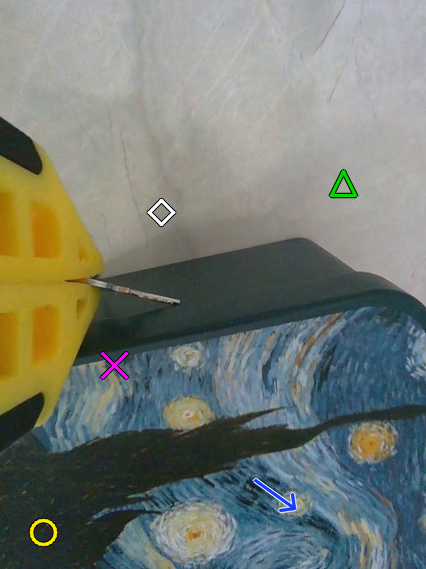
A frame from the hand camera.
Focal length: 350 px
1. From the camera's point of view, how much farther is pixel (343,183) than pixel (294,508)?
0.048 m.
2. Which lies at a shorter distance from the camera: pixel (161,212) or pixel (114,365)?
Pixel (114,365).
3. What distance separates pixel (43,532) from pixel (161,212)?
0.111 m.
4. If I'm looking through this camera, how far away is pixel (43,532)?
0.094 m.
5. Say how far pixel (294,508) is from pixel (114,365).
0.063 m.
